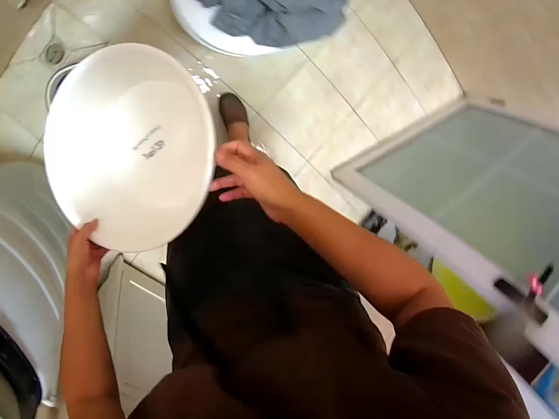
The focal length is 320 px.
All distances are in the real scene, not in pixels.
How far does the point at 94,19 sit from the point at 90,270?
0.892 m

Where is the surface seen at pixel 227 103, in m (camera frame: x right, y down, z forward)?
(-0.184, -0.383, 1.104)

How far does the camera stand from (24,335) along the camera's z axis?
457mm

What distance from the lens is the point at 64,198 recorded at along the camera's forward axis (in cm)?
49.7

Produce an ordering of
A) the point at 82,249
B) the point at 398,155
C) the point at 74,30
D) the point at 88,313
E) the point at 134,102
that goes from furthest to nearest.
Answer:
1. the point at 398,155
2. the point at 74,30
3. the point at 134,102
4. the point at 82,249
5. the point at 88,313

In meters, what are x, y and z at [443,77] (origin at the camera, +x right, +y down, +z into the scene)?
(0.832, -0.635, 1.343)

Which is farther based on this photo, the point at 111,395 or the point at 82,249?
the point at 82,249

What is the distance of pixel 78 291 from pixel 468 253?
84.1cm

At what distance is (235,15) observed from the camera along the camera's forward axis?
610mm

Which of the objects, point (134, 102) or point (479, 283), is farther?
point (479, 283)

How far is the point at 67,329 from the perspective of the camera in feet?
1.283

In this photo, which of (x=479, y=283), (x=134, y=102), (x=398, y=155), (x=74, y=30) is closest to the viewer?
(x=134, y=102)

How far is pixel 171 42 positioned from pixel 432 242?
1.039m

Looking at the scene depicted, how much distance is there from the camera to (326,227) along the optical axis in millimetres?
390

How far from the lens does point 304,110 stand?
4.020 feet

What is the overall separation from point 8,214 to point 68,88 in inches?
21.22

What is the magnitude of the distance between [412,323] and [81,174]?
0.575 m

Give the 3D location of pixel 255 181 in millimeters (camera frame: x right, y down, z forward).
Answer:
(-30, -35, 407)

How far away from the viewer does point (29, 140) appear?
0.880 metres

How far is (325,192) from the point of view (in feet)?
4.601

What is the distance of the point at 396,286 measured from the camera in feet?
1.167

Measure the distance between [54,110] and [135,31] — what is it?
621mm
